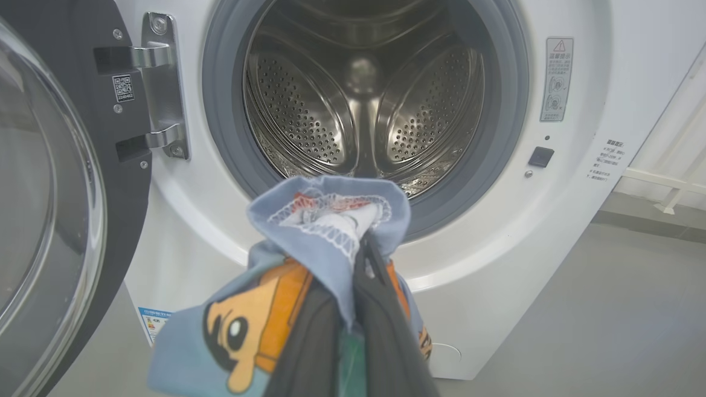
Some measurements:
Question: How far from the camera would you say pixel x=508, y=99 is? Use mm.
Answer: 284 millimeters

Question: I'd like the distance from the camera to pixel x=156, y=25. Use mm.
Answer: 243 millimeters

Question: Which object has the greater depth, pixel x=623, y=245 or pixel x=507, y=301?
Answer: pixel x=623, y=245

